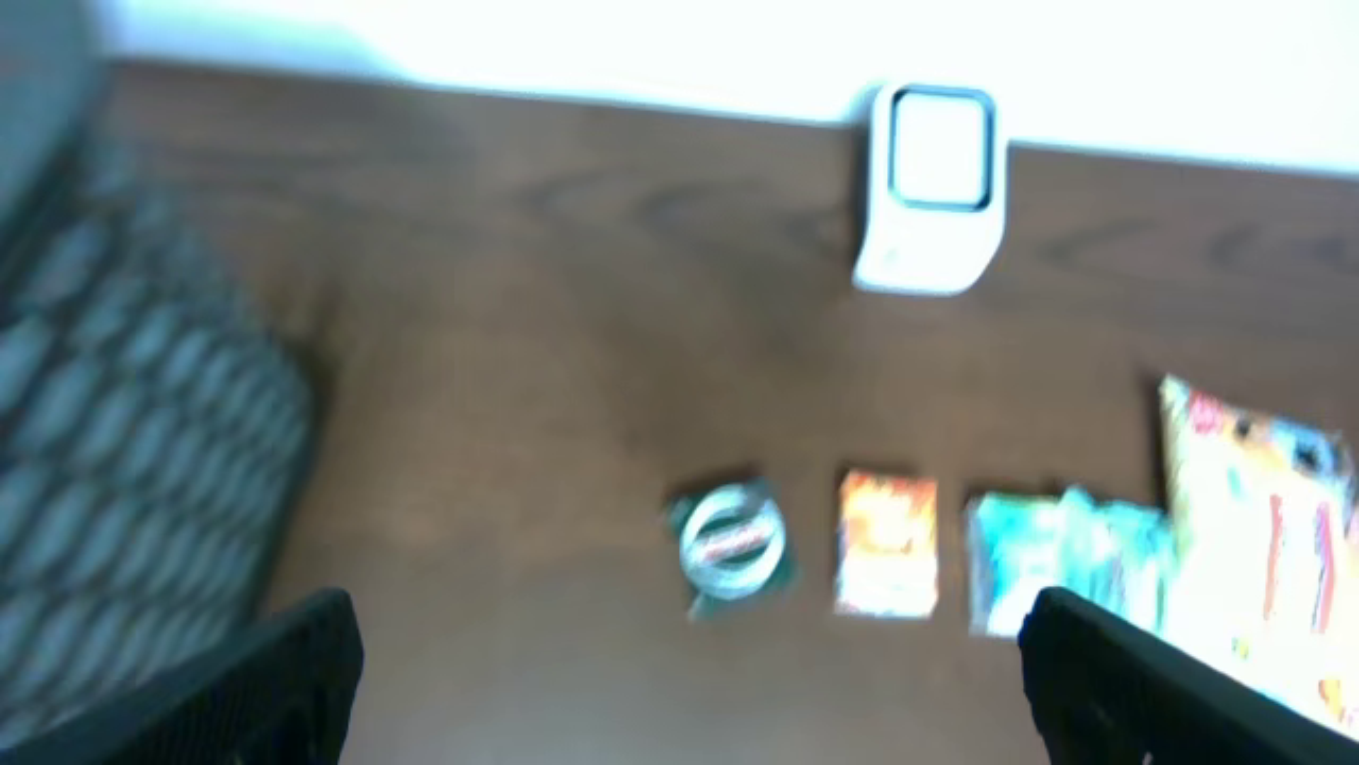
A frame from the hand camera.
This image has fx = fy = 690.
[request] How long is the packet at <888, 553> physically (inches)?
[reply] approximately 3.2 inches
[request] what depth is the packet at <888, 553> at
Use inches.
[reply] approximately 15.7 inches
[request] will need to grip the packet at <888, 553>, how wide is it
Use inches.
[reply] approximately 2.2 inches
